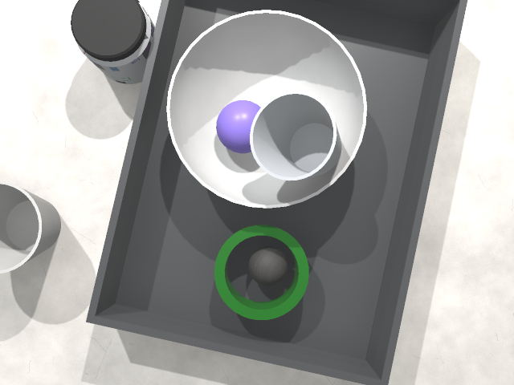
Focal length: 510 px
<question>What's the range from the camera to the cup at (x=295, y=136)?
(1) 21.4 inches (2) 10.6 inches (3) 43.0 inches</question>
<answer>1</answer>
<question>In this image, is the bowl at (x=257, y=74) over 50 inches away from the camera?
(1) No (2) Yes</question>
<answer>1</answer>
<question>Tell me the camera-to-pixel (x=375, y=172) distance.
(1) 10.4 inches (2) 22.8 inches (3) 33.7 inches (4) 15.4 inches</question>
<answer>2</answer>
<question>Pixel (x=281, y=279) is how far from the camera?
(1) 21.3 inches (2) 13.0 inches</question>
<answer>1</answer>
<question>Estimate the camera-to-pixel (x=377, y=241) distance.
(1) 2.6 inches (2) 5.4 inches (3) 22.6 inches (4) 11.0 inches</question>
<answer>3</answer>
